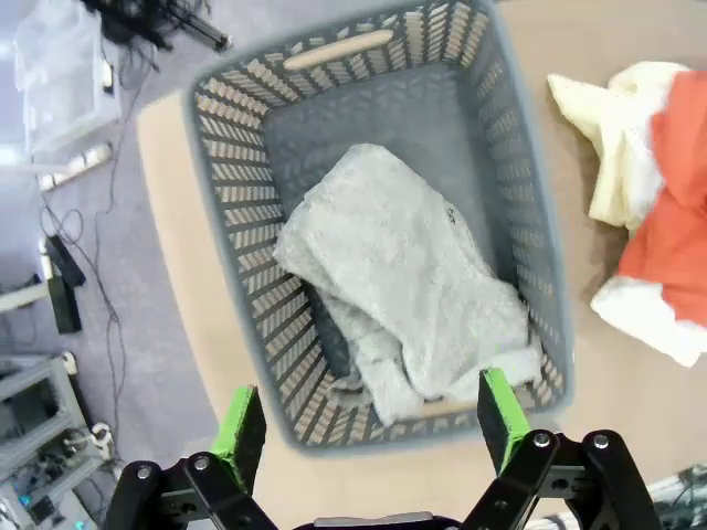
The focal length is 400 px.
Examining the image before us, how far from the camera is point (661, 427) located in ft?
1.16

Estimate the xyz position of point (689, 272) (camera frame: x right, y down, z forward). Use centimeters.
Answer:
(25.1, 0.5, 22.0)

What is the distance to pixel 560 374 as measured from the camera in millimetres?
258

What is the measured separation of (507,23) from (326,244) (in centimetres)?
27.1

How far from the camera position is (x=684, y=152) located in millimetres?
208

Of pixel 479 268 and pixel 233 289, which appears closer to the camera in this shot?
pixel 233 289

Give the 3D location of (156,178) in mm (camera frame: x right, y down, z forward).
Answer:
(-218, -98, 405)

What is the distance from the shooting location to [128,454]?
1.65 metres

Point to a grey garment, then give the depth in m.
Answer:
[398,277], 0.290 m

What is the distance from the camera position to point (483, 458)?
0.40 m

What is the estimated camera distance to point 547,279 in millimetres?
253

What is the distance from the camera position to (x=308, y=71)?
291 millimetres

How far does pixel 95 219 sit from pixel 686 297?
1.81 meters

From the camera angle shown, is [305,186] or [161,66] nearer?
[305,186]

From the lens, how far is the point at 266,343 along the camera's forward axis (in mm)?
294

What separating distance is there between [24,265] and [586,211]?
229.9cm

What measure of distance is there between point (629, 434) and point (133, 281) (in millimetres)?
1627

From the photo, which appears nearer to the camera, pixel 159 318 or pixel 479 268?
pixel 479 268
